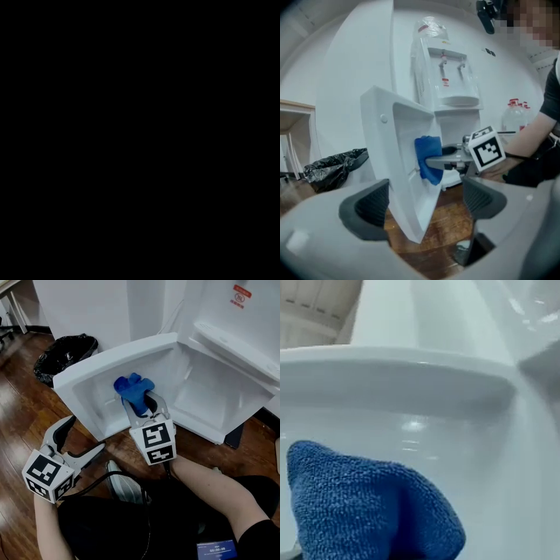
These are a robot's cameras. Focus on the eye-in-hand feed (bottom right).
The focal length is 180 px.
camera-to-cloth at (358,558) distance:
5.3 cm
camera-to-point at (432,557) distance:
7.4 cm
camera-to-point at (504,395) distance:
15.8 cm
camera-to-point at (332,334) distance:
264.6 cm
